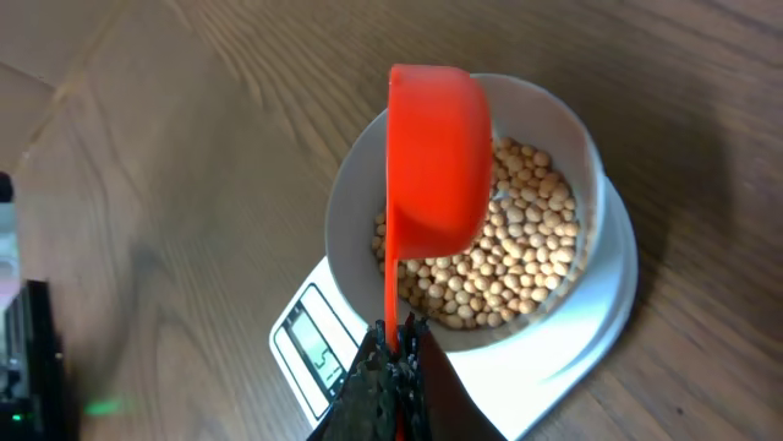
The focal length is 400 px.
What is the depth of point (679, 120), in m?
0.202
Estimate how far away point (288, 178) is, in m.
0.341
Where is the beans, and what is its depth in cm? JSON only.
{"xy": [520, 250], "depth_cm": 17.7}
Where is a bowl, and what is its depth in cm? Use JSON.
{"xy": [589, 165], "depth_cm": 14.1}
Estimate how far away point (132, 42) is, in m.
0.616
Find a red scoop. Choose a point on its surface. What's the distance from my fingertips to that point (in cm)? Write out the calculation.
Where the fingertips would meet: pixel (386, 364), depth ≈ 9.5 cm
Red scoop: pixel (436, 156), depth ≈ 11.0 cm
Forward = object depth - fingertip depth = 11.0 - 9.5 = 1.5 cm
Right of the fingertips ≈ 1.4 cm
Down from the fingertips ≈ -5.2 cm
Distance = √(forward² + right² + down²) = √(1.5² + 1.4² + (-5.2)²) = 5.6 cm
